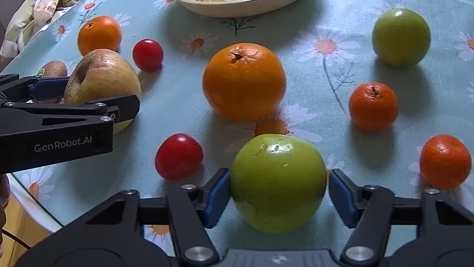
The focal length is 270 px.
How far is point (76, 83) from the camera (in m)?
0.172
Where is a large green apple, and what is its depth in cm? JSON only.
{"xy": [277, 174], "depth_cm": 11.6}
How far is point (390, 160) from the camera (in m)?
0.177
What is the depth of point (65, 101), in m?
0.167
